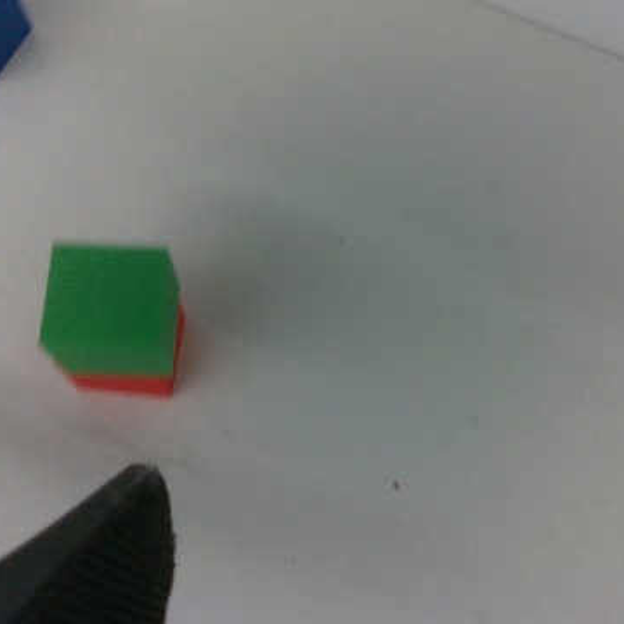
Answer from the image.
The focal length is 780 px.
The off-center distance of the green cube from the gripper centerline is 12.2 centimeters to the left.
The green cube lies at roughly 35.7 centimeters from the camera.
